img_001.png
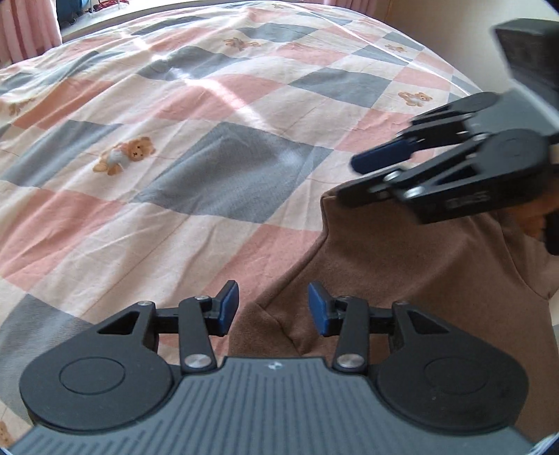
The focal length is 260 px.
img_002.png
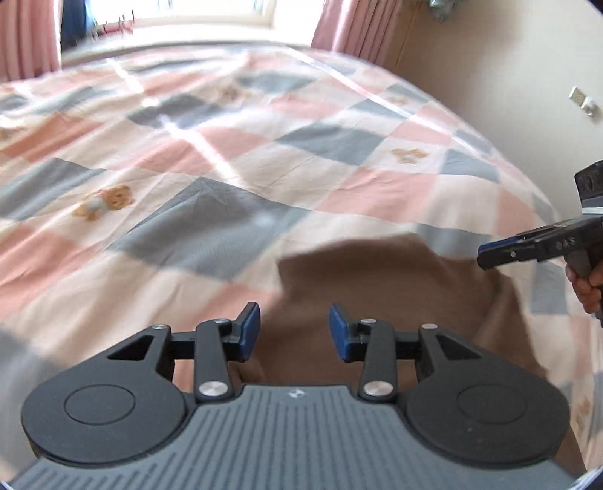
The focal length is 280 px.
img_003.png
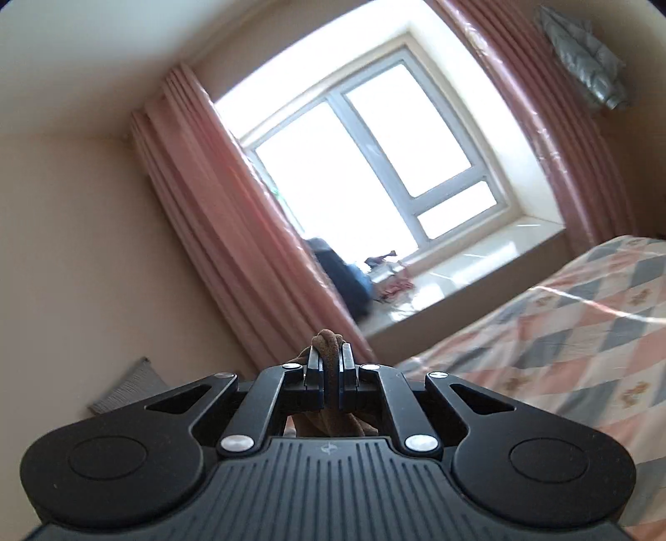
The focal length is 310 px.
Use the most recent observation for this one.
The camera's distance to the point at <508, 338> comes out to 924 millimeters.
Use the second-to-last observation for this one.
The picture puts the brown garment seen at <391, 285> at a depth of 268 millimeters.
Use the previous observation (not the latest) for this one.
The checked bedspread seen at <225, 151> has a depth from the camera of 353 millimeters.
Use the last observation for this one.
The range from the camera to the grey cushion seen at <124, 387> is 1111 millimeters.
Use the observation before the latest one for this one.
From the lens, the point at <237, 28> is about 1519 millimeters away.
